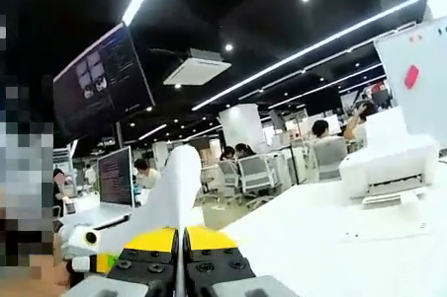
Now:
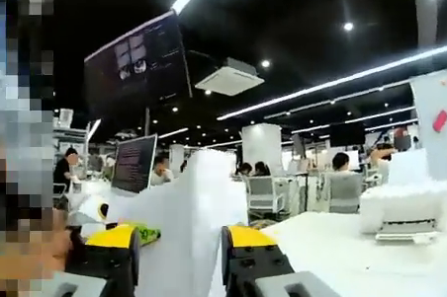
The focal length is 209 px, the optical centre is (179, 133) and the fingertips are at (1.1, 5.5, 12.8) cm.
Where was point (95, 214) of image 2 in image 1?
[82, 243]
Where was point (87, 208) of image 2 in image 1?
[74, 239]
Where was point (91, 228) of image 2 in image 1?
[78, 261]
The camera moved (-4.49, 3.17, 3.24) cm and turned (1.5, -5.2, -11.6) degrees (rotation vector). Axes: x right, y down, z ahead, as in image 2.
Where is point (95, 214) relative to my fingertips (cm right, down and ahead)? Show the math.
Same point in image 1: (82, 243)
Lens distortion: too large to triangulate
Depth by eye ≈ 27.3 cm
Right of the camera ≈ -12.4 cm
Down from the camera ≈ 11.9 cm
From the fingertips = (right, down, depth) − fingertips = (-12.4, 11.9, 27.3) − (1.1, 5.5, 12.8) = (-13.5, 6.4, 14.5) cm
Would closing now pinch that exact spot? no
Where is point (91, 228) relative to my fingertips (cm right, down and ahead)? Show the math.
Same point in image 1: (78, 261)
Lens distortion: too large to triangulate
Depth by eye ≈ 20.9 cm
Right of the camera ≈ -10.3 cm
Down from the camera ≈ 11.0 cm
From the fingertips = (right, down, depth) − fingertips = (-10.3, 11.0, 20.9) − (1.1, 5.5, 12.8) = (-11.4, 5.5, 8.1) cm
Would closing now pinch that exact spot? no
